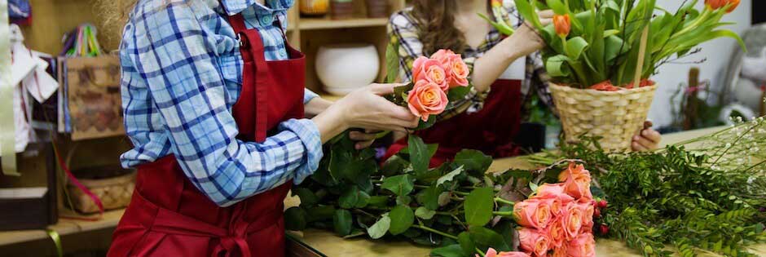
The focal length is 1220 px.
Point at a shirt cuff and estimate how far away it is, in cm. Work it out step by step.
Pixel: (308, 144)
Endpoints: (307, 90), (310, 175)
Size in pixels = sqrt((310 - 307)^2 + (175 - 90)^2) = 85 px
Actual size: about 14.7 cm
Distance = focal length * actual size / size in pixels = 1220 * 14.7 / 85 = 211.0 cm
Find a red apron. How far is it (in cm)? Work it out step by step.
Pixel: (477, 126)
Endpoints: (385, 157), (520, 108)
Size in pixels = sqrt((520 - 385)^2 + (157 - 108)^2) = 144 px
Actual size: about 36.0 cm
Distance = focal length * actual size / size in pixels = 1220 * 36.0 / 144 = 305.0 cm
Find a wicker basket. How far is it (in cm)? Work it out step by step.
Pixel: (603, 113)
Endpoints: (556, 108), (645, 117)
Size in pixels = sqrt((645 - 556)^2 + (117 - 108)^2) = 89 px
Actual size: about 19.2 cm
Distance = focal length * actual size / size in pixels = 1220 * 19.2 / 89 = 263.2 cm
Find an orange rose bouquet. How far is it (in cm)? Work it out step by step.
Pixel: (431, 85)
Endpoints: (397, 104), (467, 65)
Size in pixels = sqrt((467 - 397)^2 + (104 - 65)^2) = 80 px
Actual size: about 14.1 cm
Distance = focal length * actual size / size in pixels = 1220 * 14.1 / 80 = 215.0 cm
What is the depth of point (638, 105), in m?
2.589
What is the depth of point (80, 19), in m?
3.551
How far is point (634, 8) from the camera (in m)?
2.576
